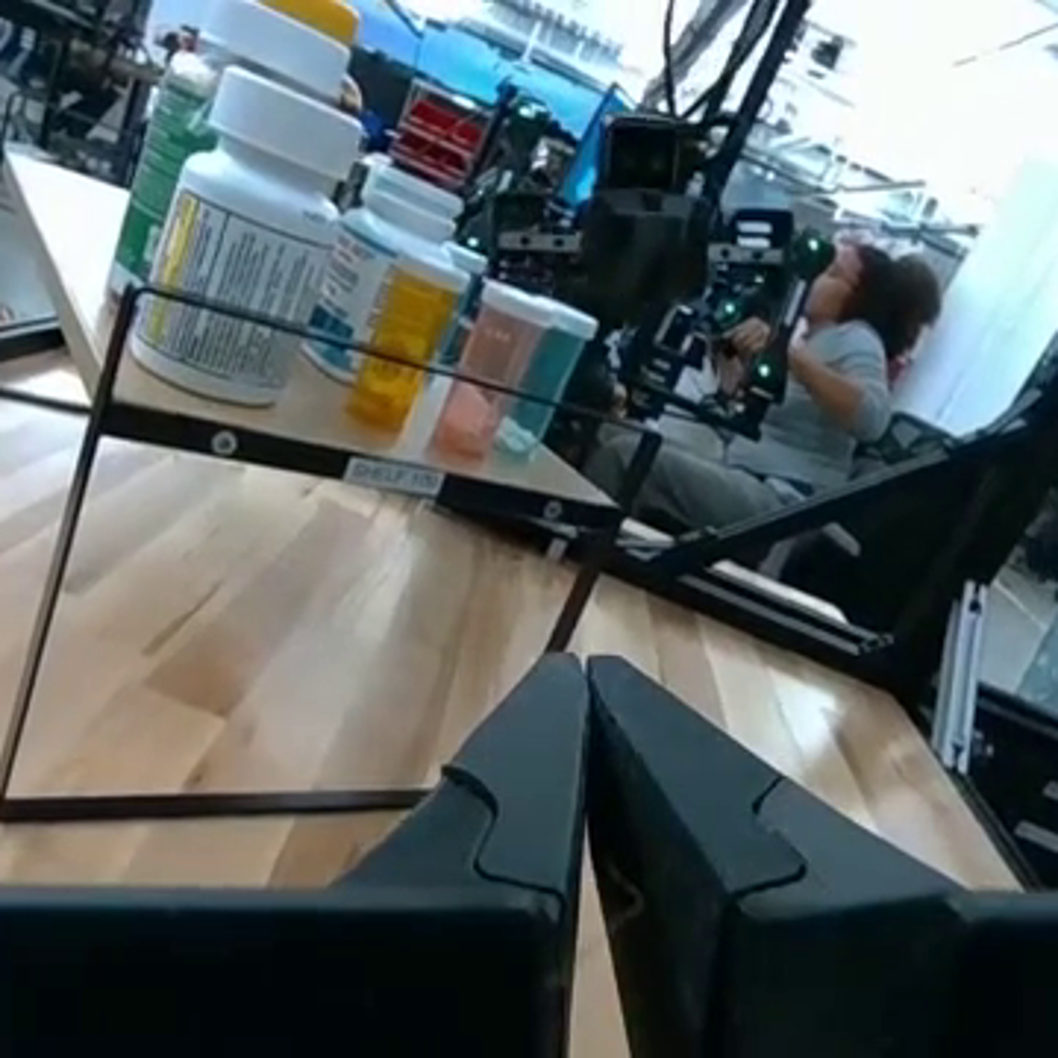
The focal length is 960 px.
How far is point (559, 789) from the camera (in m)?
0.07
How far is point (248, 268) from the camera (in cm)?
28.0
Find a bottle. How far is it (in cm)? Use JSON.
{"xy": [248, 239], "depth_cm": 27.7}
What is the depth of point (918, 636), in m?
0.77
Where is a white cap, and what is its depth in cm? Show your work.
Position in the image: (274, 119)
Edge pixels: (216, 97), (357, 150)
Span in the image = √((357 − 216)² + (150 − 97)²) = 151 px
True span ≈ 4.2 cm
Distance = focal length × true span / span in the image = 960 × 4.2 / 151 = 26.7 cm
